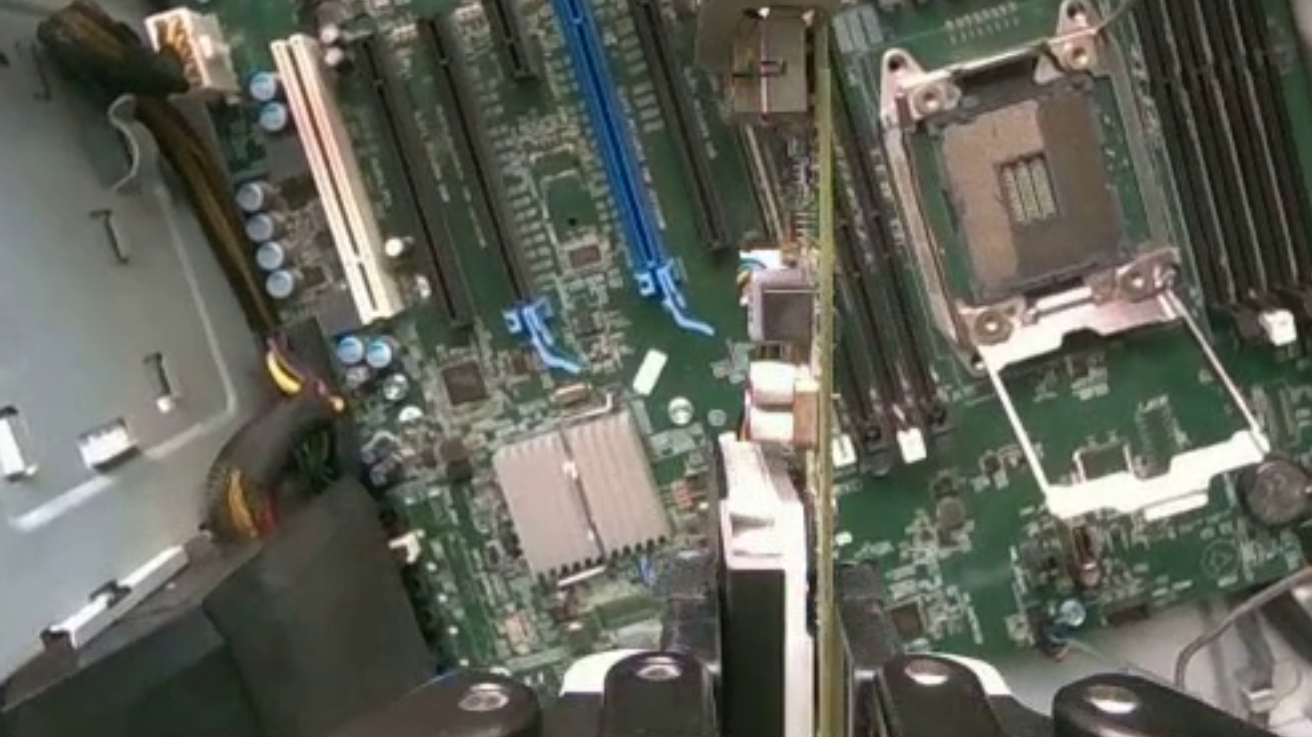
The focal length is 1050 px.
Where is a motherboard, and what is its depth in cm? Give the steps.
Location: (504, 187)
Opposite edges: (339, 369), (1295, 58)
Size in the image = sqrt((1295 - 339)**2 + (369 - 58)**2) = 1005 px
Actual size ~ 30.7 cm
Depth = focal length * actual size / size in the image = 1050 * 30.7 / 1005 = 32.1 cm
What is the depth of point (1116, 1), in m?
0.316
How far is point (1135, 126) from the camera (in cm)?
31.9
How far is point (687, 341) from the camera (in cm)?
32.4
